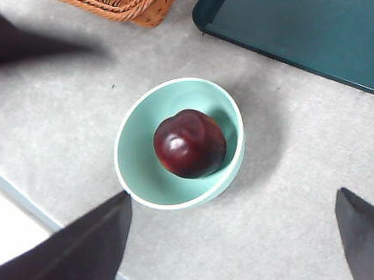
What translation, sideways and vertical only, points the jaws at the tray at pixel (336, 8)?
10.6 cm right; 2.5 cm up.
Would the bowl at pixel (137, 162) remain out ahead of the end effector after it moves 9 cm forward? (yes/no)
Yes.
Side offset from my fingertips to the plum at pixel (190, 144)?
3.5 cm left.
